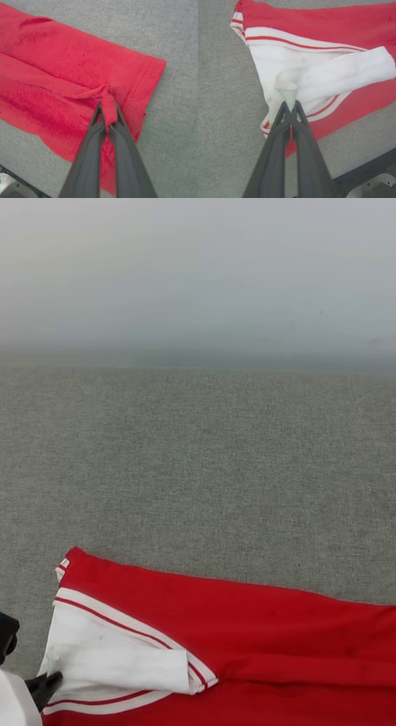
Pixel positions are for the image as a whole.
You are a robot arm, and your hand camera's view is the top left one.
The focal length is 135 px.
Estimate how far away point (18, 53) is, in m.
0.152
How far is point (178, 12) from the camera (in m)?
0.137
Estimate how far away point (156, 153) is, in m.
0.122
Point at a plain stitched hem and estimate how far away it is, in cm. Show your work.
Location: (149, 82)
Opposite edges: (129, 92), (149, 100)
Apparent span = sqrt((149 - 129)^2 + (100 - 92)^2) = 22 px
Actual span: about 2.0 cm
Distance from the camera = focal length * actual span / apparent span = 135 * 2.0 / 22 = 12.3 cm
